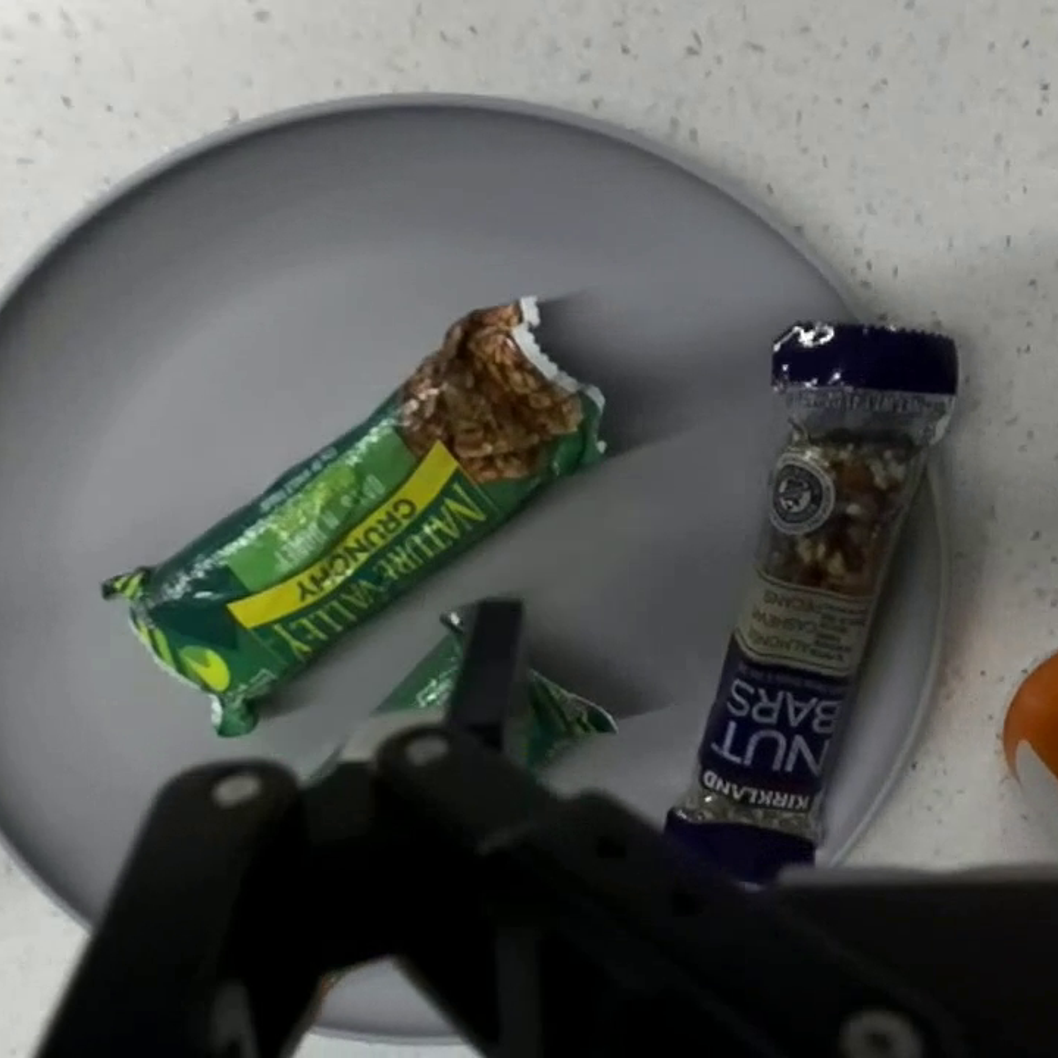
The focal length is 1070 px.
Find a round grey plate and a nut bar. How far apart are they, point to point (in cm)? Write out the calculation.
Round grey plate: pixel (209, 328), depth ~ 26.1 cm
Nut bar: pixel (476, 435), depth ~ 24.9 cm
Difference in the image plane ~ 7.2 cm
Depth difference = 26.1 - 24.9 = 1.2 cm
Distance = sqrt(difference in the image plane**2 + depth difference**2) = sqrt(7.2**2 + 1.2**2) = 7.3 cm
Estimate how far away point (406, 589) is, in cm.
26.8
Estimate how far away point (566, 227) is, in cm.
26.1
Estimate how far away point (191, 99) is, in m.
0.248
